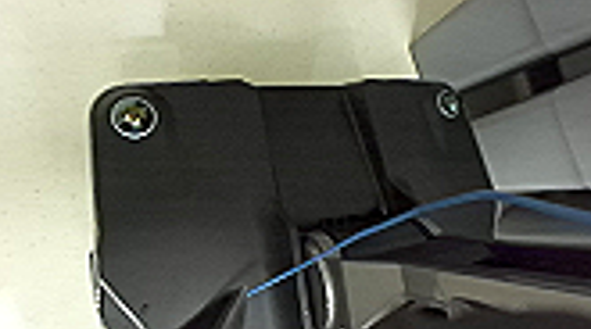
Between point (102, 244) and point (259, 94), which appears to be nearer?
point (102, 244)

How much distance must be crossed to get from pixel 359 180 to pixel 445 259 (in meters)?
0.266

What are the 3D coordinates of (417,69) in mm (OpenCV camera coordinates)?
(375, -293, 1005)

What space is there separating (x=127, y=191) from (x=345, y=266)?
0.277 m

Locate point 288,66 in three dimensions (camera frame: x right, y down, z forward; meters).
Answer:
(-0.019, -0.254, 0.839)

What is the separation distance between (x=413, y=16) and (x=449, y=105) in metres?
0.569

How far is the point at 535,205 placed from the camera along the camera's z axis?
0.667 feet

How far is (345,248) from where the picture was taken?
361 mm

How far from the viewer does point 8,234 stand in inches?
22.42

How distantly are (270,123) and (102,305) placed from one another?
0.326 metres

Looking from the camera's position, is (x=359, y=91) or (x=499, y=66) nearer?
(x=359, y=91)

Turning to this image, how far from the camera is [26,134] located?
0.606m

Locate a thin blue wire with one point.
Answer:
(385,227)

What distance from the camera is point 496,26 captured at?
2.459 feet

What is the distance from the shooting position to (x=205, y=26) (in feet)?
2.530

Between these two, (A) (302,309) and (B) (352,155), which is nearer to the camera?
(A) (302,309)

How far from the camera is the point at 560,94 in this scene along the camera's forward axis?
645mm

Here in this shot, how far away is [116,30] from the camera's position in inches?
27.31
